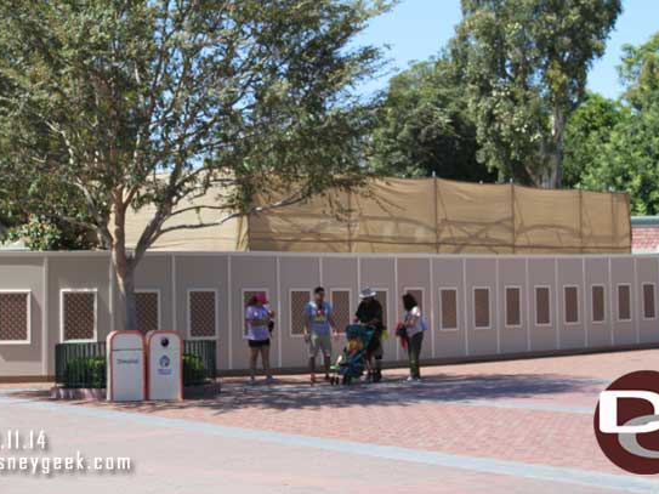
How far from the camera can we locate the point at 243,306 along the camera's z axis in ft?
86.5

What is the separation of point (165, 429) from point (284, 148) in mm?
6612

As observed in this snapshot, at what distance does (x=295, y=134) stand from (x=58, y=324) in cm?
771

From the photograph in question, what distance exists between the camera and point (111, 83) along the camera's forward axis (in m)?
20.0

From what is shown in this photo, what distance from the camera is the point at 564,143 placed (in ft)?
215

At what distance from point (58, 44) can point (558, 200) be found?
1769 centimetres

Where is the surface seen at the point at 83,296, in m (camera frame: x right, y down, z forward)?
(-5.30, 1.07, 24.82)

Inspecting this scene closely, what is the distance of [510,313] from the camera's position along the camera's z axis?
31.1 metres

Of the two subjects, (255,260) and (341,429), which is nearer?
(341,429)

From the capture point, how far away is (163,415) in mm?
17401

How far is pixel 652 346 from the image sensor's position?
115 ft

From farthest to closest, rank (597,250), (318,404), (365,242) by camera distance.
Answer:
1. (597,250)
2. (365,242)
3. (318,404)

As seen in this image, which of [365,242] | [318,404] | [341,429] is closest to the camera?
[341,429]

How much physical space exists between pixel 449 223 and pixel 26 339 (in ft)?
38.0

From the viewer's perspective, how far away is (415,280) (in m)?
29.0

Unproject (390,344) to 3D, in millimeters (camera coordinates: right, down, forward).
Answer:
(1509, 2415, 28627)

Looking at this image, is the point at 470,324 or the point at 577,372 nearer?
the point at 577,372

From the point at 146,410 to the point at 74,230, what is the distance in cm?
1005

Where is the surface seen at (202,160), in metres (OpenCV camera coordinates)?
(-2.31, -1.56, 20.93)

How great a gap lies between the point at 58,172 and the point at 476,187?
1386 cm

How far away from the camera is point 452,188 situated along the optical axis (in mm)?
30578

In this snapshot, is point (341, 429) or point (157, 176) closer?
point (341, 429)

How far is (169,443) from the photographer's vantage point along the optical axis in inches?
546
